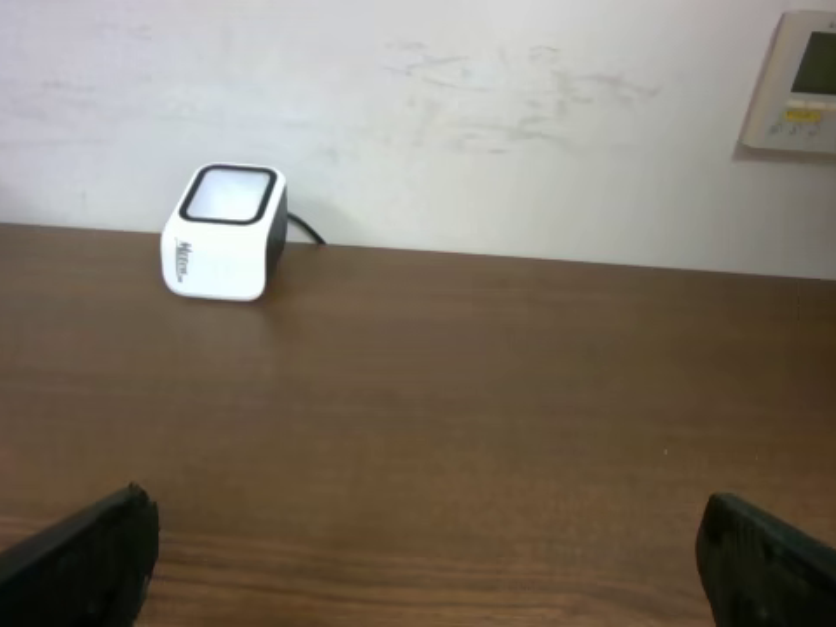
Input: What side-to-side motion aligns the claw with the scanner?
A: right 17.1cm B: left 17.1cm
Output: B: left 17.1cm
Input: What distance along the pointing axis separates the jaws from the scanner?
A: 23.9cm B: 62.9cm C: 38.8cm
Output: C: 38.8cm
